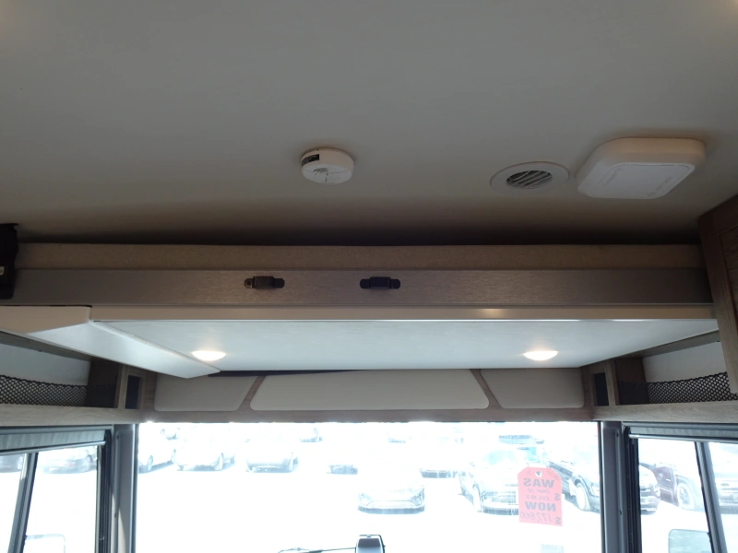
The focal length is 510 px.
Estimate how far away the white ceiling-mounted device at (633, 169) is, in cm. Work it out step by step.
Endpoints: (580, 169), (695, 168)
Actual span ≈ 23.2 cm
Span in pixels = √((695 − 580)² + (169 − 168)²) = 115 px
Depth = focal length × actual span / span in pixels = 510 × 23.2 / 115 = 102.9 cm
